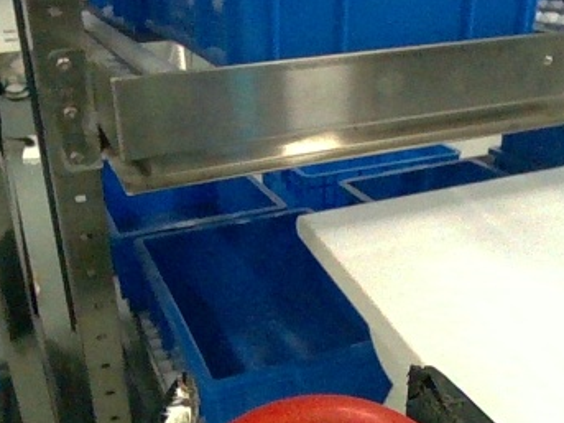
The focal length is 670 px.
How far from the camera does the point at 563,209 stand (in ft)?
2.443

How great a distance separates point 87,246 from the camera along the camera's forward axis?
0.727 metres

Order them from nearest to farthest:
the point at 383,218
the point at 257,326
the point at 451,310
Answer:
the point at 451,310 < the point at 383,218 < the point at 257,326

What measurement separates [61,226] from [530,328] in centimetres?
46.6

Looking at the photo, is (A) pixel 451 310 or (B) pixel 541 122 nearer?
(A) pixel 451 310

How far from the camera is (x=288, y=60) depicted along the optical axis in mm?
593

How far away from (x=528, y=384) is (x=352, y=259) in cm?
19.5

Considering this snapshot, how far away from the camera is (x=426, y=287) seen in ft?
1.978

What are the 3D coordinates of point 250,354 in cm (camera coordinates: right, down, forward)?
(-5.2, 23.6, 109.1)

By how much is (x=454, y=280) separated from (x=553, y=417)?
0.167 m

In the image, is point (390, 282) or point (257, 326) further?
point (257, 326)

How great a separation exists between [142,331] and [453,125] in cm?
65.2

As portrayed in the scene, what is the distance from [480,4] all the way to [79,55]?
38.2 cm

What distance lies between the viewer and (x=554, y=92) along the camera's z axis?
2.361 ft

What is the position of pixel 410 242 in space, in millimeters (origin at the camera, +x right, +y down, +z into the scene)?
(126, 31, 665)

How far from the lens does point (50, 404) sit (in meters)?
0.769

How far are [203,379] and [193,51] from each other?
14.94 inches

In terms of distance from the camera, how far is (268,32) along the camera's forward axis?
22.66 inches

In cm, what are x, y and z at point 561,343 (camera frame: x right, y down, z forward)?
(22.6, 10.7, 54.6)

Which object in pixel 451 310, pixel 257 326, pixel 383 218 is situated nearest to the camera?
pixel 451 310

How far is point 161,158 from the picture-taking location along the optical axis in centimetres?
58.6

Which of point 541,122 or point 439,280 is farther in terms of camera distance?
point 541,122

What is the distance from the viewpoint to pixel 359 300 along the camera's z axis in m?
0.597
